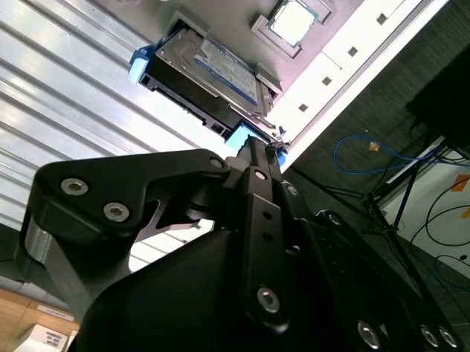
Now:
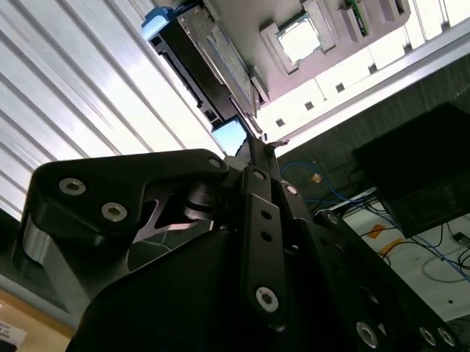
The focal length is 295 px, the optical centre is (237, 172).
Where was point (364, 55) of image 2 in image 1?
[368, 7]
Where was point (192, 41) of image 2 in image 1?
[176, 68]
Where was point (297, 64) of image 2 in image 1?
[298, 45]
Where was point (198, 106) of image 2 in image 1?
[204, 124]
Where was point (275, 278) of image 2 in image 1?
on the gripper
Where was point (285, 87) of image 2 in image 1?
[294, 72]
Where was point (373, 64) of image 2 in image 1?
[381, 14]
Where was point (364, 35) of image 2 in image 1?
out of view
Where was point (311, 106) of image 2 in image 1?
[329, 80]
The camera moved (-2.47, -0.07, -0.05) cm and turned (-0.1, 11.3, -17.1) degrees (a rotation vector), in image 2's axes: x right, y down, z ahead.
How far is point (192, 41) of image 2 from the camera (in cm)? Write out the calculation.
In image 1: (176, 68)
Lens distortion: small
With the camera's turn undone = (176, 68) rotated by (0.1, -11.3, 17.1) degrees = (149, 39)
Shift in x = 149 - 192 = -43 px
Pixels from centre = 149 - 237 = -88 px
Depth = (focal length · move right - pixels from centre · move ahead) / shift = (295 · (-2.47) - (-88) · (-0.05)) / (-43) = (-728.65 - 4.4) / (-43) = -733.05 / (-43) = 17.0 cm
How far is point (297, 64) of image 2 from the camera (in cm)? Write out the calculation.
In image 1: (298, 45)
Lens distortion: small
With the camera's turn undone = (298, 45) rotated by (0.1, -11.3, 17.1) degrees = (273, 63)
Shift in x = 273 - 297 = -24 px
Pixels from centre = 273 - 237 = 36 px
Depth = (focal length · move right - pixels from centre · move ahead) / shift = (295 · (-2.47) - 36 · (-0.05)) / (-24) = (-728.65 - (-1.8)) / (-24) = -726.85 / (-24) = 30.3 cm
